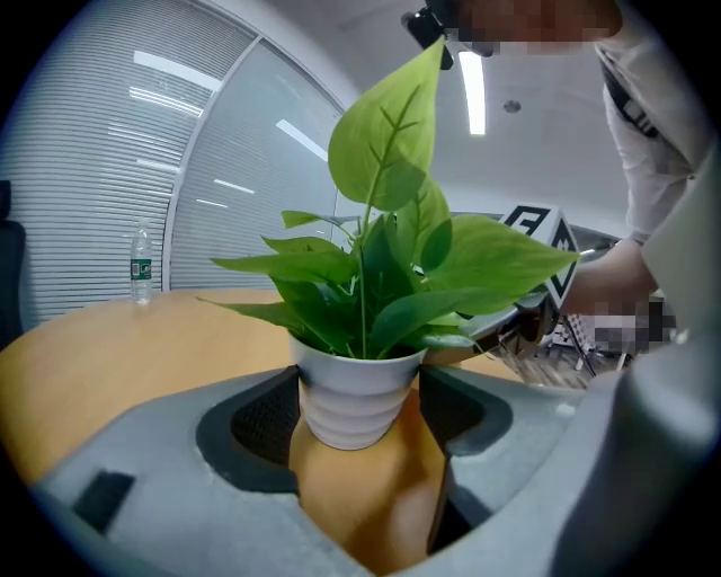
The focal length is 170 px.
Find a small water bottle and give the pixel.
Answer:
[140, 266]

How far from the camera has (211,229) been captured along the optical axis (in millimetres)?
636

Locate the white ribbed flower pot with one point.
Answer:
[355,411]

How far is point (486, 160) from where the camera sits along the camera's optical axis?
2180 millimetres

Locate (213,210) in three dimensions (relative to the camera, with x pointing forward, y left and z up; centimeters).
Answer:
(62.3, 71.7, 36.7)

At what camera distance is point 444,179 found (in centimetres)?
278.9

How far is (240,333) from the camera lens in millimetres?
286

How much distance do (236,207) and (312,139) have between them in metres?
0.814

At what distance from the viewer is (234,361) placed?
20.0cm

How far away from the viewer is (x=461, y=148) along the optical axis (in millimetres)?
2217

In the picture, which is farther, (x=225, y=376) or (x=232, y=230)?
(x=232, y=230)

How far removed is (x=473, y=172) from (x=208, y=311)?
154.26 inches

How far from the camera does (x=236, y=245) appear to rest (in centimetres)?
76.2

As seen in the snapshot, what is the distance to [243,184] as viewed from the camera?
2.363 ft

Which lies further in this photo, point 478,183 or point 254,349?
point 478,183

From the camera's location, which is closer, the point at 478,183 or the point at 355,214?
the point at 355,214

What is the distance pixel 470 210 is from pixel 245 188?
332.4cm

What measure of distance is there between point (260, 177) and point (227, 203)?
10.14 inches

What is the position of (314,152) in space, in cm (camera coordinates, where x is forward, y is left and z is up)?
(106.9, 36.1, 101.2)
